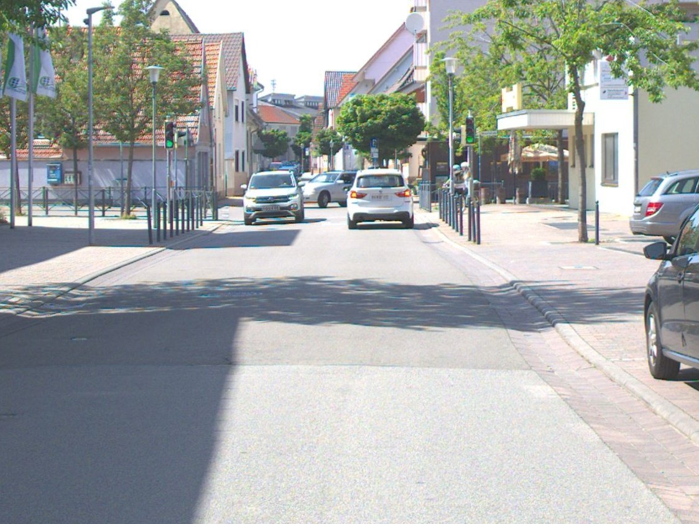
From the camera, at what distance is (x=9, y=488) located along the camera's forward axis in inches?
450

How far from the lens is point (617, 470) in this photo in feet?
37.7

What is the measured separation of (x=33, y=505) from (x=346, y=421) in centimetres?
332

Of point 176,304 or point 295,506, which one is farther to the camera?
point 176,304

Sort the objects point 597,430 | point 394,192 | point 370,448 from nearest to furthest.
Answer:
point 370,448 → point 597,430 → point 394,192

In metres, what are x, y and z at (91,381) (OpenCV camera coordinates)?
(-2.01, 0.92, 16.68)

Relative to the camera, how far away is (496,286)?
27.2 meters

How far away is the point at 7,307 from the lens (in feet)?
81.7

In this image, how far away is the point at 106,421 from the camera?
46.4ft

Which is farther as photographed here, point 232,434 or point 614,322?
point 614,322

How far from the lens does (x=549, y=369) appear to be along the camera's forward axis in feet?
56.4

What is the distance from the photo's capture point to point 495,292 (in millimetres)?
25875

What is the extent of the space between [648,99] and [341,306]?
3659cm

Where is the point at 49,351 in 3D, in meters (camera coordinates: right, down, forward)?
(-2.70, 0.80, 19.27)

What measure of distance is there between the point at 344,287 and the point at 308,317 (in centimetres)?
455

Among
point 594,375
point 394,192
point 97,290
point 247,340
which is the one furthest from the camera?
point 394,192

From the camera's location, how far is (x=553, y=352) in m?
18.7

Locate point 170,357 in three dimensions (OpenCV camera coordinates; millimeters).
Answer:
(-1537, 815, 18409)

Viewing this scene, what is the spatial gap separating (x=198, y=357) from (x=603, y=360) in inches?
135

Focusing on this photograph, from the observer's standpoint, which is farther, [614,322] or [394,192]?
[394,192]

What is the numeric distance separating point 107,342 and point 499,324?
3974 mm

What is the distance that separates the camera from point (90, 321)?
75.4ft

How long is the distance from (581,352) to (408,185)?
125 feet
